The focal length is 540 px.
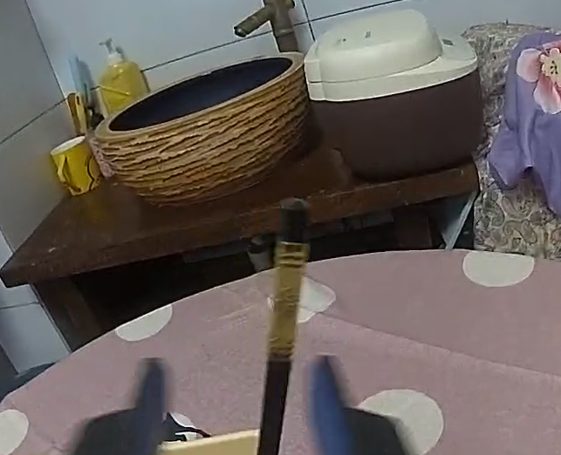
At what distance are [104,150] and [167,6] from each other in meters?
0.42

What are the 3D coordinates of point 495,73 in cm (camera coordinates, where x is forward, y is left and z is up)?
(78.2, -34.4, 24.3)

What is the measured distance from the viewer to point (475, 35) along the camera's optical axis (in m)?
0.92

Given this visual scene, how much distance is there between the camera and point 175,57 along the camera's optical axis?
1.12 meters

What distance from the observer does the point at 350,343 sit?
45.3cm

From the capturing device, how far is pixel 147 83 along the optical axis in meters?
1.15

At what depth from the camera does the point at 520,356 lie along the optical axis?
1.243 ft

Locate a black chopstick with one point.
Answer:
[271,424]

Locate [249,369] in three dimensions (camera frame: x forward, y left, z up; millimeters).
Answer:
(461, 27, -125)

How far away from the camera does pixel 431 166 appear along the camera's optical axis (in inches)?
27.36

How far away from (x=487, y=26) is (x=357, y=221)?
0.49 meters

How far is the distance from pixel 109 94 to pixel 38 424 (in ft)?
2.62

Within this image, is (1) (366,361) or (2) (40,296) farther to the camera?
(2) (40,296)

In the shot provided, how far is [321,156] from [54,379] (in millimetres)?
536

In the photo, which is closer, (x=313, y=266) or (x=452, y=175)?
(x=313, y=266)

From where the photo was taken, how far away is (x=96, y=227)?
0.88m

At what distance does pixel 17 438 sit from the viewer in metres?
0.45
